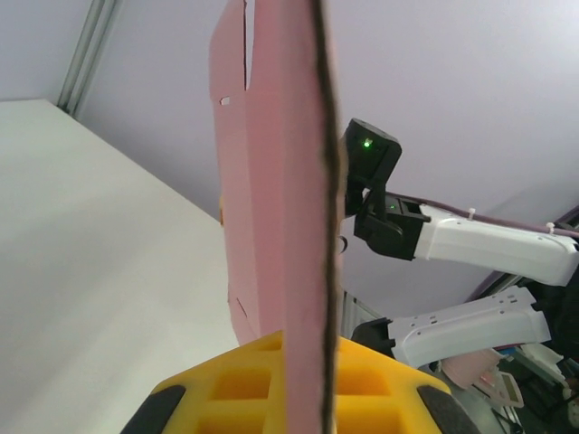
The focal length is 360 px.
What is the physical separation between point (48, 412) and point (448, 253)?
0.46 meters

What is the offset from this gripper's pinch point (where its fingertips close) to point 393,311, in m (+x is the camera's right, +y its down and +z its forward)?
(0.280, 0.214, 0.837)

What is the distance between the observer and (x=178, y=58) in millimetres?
755

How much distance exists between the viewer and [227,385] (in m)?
0.07

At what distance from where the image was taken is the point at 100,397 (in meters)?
0.38

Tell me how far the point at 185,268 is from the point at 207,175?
29.2 cm

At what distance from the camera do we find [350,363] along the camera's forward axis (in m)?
0.07

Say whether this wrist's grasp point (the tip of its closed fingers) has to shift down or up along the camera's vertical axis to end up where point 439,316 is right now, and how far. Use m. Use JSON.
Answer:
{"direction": "down", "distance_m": 0.100}

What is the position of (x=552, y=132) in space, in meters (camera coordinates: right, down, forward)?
(0.533, -0.170, 0.704)

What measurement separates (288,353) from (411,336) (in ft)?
1.47

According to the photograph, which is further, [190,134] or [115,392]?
[190,134]

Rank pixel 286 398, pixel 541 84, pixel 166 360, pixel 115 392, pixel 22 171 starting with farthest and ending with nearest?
1. pixel 541 84
2. pixel 22 171
3. pixel 166 360
4. pixel 115 392
5. pixel 286 398

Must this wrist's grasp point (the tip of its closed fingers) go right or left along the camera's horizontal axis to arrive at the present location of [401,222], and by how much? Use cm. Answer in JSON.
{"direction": "right", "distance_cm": 13.2}

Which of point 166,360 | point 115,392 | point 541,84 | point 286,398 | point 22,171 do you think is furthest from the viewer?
point 541,84

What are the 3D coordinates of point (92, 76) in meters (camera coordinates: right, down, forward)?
(-0.438, -0.317, 0.793)

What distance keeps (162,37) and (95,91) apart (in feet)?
0.68

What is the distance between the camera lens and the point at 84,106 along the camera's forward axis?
2.690ft

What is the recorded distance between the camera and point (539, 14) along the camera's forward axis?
0.64 metres

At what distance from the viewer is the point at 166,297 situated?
0.55 meters

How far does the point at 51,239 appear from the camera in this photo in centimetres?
49.9

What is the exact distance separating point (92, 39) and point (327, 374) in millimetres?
901

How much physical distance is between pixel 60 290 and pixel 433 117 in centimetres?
72.1

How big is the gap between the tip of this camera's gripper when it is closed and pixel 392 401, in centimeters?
3.7

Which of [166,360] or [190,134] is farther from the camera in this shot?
[190,134]

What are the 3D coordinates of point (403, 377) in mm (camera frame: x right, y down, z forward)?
(22, 30, 66)

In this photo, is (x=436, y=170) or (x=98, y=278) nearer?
(x=98, y=278)

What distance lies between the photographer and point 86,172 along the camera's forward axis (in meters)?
0.66
